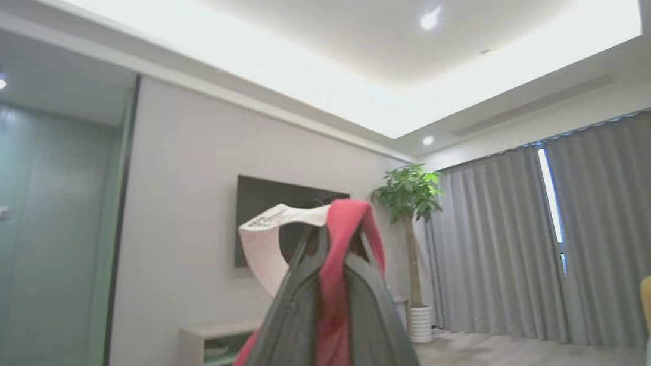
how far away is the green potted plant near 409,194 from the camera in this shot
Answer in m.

The green potted plant near 409,194 sits about 3.180 m away.

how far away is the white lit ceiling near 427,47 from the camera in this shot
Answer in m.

The white lit ceiling near 427,47 sits about 2.296 m away.

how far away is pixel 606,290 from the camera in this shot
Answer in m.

Pixel 606,290 sits about 2.411 m away.

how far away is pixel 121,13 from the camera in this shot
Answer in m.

Pixel 121,13 sits about 1.905 m away.

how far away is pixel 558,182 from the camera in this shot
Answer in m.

Pixel 558,182 sits about 2.850 m away.

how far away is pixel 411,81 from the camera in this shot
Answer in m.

Pixel 411,81 sits about 2.690 m away.

